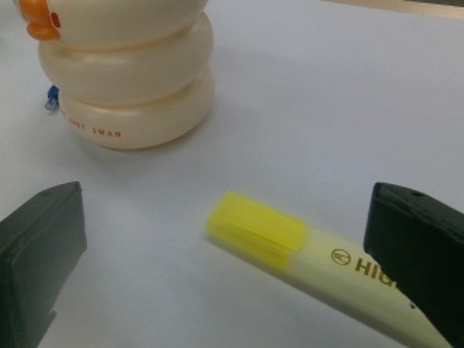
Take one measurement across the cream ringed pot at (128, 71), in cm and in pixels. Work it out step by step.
Real span ~ 9.8 cm
Edges: (47, 74), (212, 74)
Span in pixels = 212 - 47 = 165 px
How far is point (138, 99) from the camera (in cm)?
16.7
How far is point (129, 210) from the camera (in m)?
0.17
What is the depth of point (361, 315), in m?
0.12
